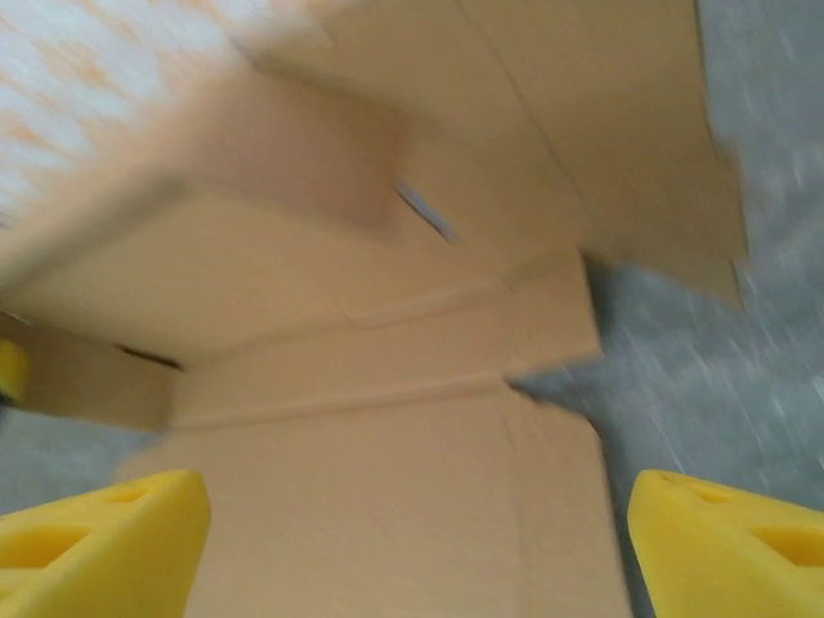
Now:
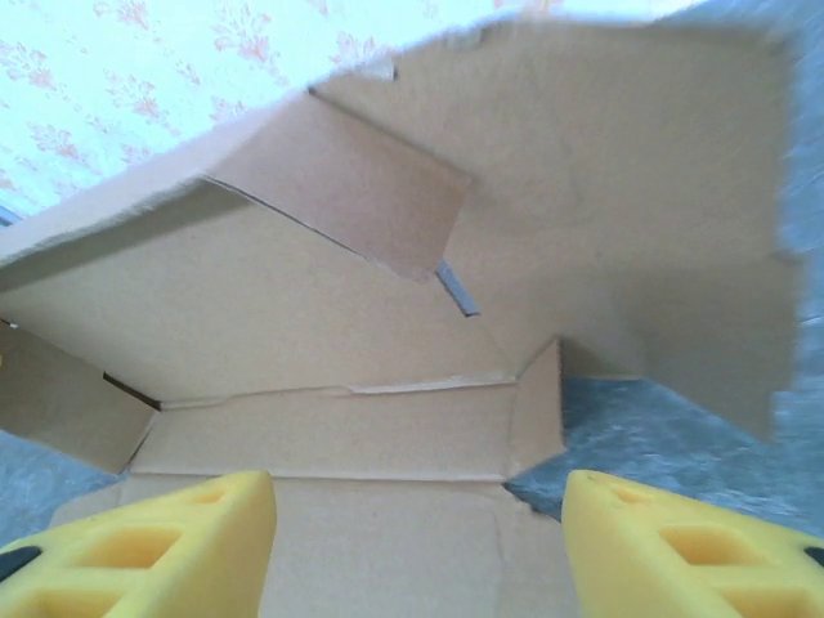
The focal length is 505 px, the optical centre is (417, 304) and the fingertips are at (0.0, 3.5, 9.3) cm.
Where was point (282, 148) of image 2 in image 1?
[231, 131]
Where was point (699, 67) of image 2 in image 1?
out of view
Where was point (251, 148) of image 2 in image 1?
[203, 137]
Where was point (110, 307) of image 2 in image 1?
[111, 289]
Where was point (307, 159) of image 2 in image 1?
[258, 135]
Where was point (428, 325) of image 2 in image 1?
[413, 251]
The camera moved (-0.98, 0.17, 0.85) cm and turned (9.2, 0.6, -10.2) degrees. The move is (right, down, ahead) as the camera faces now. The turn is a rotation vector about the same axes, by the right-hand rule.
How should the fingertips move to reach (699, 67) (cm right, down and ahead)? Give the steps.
Same point in image 1: out of view, so can't triangulate
Depth by eye ≈ 10.1 cm
Right of the camera = (x - centre x) * depth / focal length = (699 - 417) * 10.1 / 505 = 5.6 cm
Down from the camera = (y - centre y) * depth / focal length = (67 - 304) * 10.1 / 505 = -4.7 cm
From the fingertips = (right, down, depth) - fingertips = (5.6, -4.7, 10.1) - (0.0, 3.5, 9.3) = (5.6, -8.2, 0.8) cm
Between the fingers? no
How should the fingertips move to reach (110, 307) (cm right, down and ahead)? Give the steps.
Same point in image 1: (111, 289)
Lens distortion: too large to triangulate
Depth by eye ≈ 25.5 cm
Right of the camera ≈ -15.7 cm
Down from the camera ≈ 0.1 cm
From the fingertips = (right, down, depth) - fingertips = (-15.7, 0.1, 25.5) - (0.0, 3.5, 9.3) = (-15.7, -3.4, 16.2) cm
Between the fingers? no
